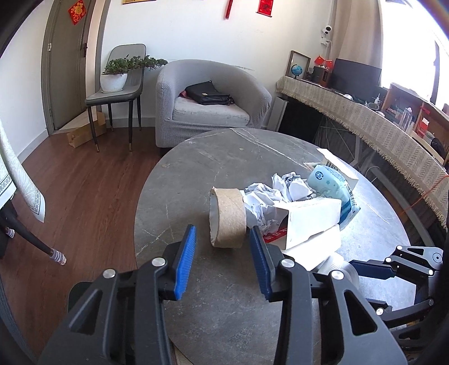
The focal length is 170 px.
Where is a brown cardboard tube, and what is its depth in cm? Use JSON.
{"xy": [227, 218], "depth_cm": 12.1}
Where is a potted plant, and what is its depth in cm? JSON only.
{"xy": [118, 76], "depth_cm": 85.7}
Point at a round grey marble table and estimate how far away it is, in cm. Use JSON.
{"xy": [196, 168], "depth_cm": 22.4}
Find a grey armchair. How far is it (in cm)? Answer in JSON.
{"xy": [210, 115], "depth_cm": 96.2}
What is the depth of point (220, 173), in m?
0.225
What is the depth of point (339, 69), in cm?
109.4
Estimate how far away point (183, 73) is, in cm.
109.4
